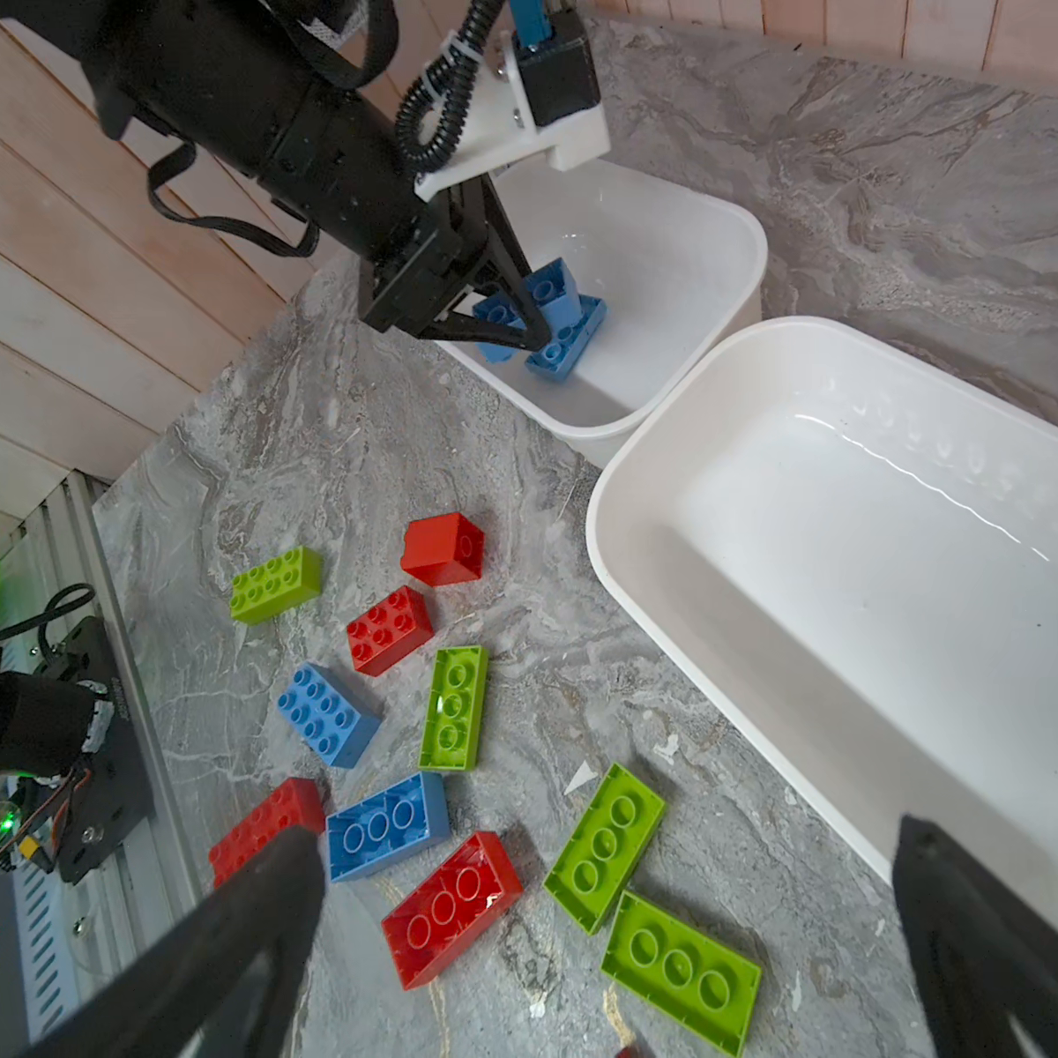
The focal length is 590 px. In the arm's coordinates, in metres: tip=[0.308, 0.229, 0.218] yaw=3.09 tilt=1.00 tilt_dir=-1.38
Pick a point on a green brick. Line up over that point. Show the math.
Green brick: at (588, 875)
Spot straight below the gripper: (776, 866)
Offset right in the picture ≈ -0.087 m
Offset up in the picture ≈ -0.004 m
Picture right, in the arm's axes = (cos(yaw), sin(yaw)) = (cos(3.09), sin(3.09)) = (-0.999, 0.052)
Picture up, in the arm's axes = (-sin(yaw), cos(yaw)) = (-0.052, -0.999)
Move = offset right × picture right + offset up × picture up = -0.087 × (-0.999, 0.052) + (-0.004) × (-0.052, -0.999) = (0.087, -0.001) m
Goal = tip + move = (0.308, 0.229) + (0.087, -0.001) = (0.395, 0.228) m
Distance to move = √(0.087² + (-0.001)²) = 0.087 m
Lined up before moving (within 0.02 m)? 0.087 ≥ 0.02, so no
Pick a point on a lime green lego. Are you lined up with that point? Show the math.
Lime green lego: at (688, 975)
Spot straight below the gripper: (776, 866)
Offset right in the picture ≈ -0.041 m
Offset up in the picture ≈ -0.039 m
Picture right, in the arm's axes = (cos(yaw), sin(yaw)) = (cos(3.09), sin(3.09)) = (-0.999, 0.052)
Picture up, in the arm's axes = (-sin(yaw), cos(yaw)) = (-0.052, -0.999)
Move = offset right × picture right + offset up × picture up = -0.041 × (-0.999, 0.052) + (-0.039) × (-0.052, -0.999) = (0.043, 0.037) m
Goal = tip + move = (0.308, 0.229) + (0.043, 0.037) = (0.351, 0.266) m
Distance to move = √(0.043² + 0.037²) = 0.057 m
Lined up (within 0.02 m)? 0.057 ≥ 0.02, so no
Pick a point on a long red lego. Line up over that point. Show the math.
Long red lego: at (471, 890)
Spot straight below the gripper: (776, 866)
Offset right in the picture ≈ -0.148 m
Offset up in the picture ≈ -0.012 m
Picture right, in the arm's axes = (cos(yaw), sin(yaw)) = (cos(3.09), sin(3.09)) = (-0.999, 0.052)
Picture up, in the arm's axes = (-sin(yaw), cos(yaw)) = (-0.052, -0.999)
Move = offset right × picture right + offset up × picture up = -0.148 × (-0.999, 0.052) + (-0.012) × (-0.052, -0.999) = (0.148, 0.004) m
Goal = tip + move = (0.308, 0.229) + (0.148, 0.004) = (0.456, 0.233) m
Distance to move = √(0.148² + 0.004²) = 0.148 m
Lined up before moving (within 0.02 m)? 0.148 ≥ 0.02, so no
